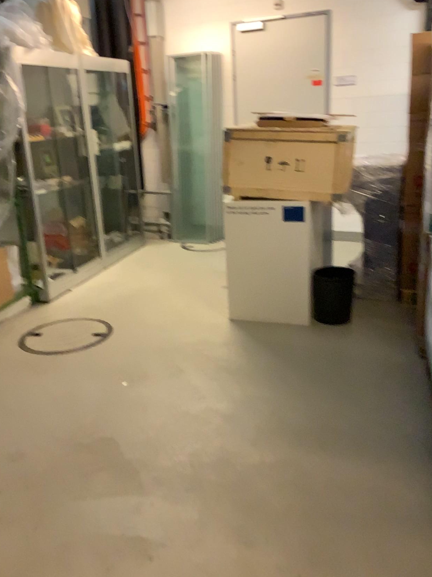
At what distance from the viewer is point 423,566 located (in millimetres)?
1879

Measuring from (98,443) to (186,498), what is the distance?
0.60m

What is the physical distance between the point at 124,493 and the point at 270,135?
2.39 m

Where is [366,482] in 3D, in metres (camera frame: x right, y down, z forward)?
(0.62, 0.79, 2.29)

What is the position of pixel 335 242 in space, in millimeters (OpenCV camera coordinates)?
(976, -373, 4554)

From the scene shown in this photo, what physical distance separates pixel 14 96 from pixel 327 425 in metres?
3.36

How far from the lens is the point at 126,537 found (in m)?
2.07

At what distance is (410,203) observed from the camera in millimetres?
3913

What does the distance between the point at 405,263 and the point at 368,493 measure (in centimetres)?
226

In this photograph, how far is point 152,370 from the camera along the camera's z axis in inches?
133

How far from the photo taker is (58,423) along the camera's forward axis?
2.86 metres

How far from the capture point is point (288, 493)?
225cm

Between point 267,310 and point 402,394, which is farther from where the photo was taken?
point 267,310

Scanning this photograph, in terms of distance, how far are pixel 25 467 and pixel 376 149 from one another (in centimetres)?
314

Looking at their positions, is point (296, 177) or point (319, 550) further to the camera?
point (296, 177)

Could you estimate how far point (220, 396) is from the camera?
3014 mm

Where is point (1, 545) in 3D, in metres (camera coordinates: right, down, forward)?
(-0.79, 0.95, 2.07)

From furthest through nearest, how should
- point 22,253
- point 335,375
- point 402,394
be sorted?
point 22,253, point 335,375, point 402,394

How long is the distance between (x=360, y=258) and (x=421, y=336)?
1447 millimetres

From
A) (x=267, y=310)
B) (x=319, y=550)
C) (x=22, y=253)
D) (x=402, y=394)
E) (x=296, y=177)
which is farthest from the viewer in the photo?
(x=22, y=253)

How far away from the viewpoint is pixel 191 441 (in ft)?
8.63

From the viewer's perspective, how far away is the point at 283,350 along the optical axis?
358cm
